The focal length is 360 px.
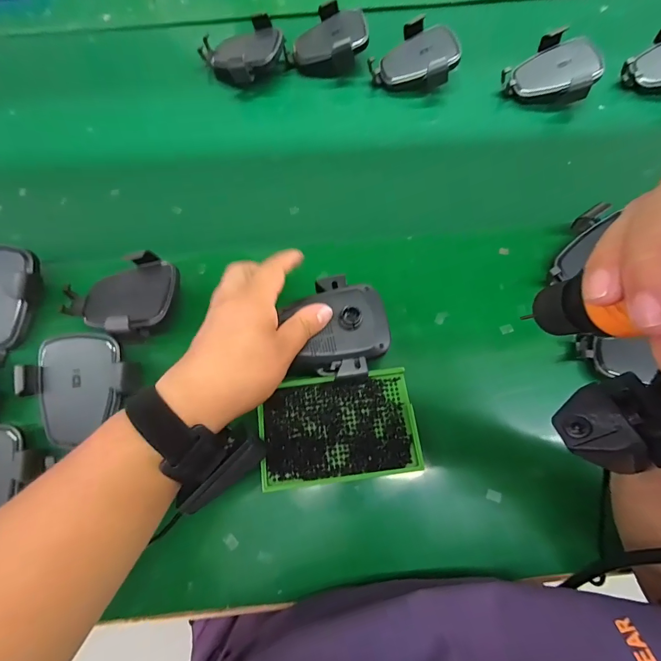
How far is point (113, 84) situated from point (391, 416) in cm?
60.1

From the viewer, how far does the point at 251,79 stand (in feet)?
1.553

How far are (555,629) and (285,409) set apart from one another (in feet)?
0.766

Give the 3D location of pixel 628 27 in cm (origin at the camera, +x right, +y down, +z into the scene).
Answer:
(41.9, -42.7, 50.5)

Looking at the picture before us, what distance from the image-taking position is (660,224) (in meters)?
0.104

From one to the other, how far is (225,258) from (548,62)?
541 mm

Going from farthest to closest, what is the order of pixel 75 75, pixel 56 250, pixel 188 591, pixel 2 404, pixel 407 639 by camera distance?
pixel 75 75 → pixel 56 250 → pixel 2 404 → pixel 188 591 → pixel 407 639

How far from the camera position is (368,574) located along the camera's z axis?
30.0 cm

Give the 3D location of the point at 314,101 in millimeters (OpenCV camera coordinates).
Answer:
(-24, -350, 547)

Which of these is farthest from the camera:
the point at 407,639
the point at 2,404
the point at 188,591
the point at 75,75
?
the point at 75,75

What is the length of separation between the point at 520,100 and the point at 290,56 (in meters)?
0.318

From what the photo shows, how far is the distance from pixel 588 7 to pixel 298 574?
852mm

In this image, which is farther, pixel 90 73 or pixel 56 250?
pixel 90 73

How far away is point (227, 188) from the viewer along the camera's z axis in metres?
0.605

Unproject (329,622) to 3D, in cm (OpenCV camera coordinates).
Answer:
(-0.1, 19.5, 23.9)

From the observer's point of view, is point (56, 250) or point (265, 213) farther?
point (265, 213)

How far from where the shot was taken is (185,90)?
552 mm

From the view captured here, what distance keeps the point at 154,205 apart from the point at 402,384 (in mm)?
467

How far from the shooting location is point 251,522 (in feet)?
1.007

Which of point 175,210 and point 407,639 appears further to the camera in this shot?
point 175,210

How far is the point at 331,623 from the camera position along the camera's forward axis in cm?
23.8

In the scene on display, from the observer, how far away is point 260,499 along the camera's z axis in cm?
30.9

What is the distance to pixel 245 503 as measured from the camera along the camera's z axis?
1.018ft
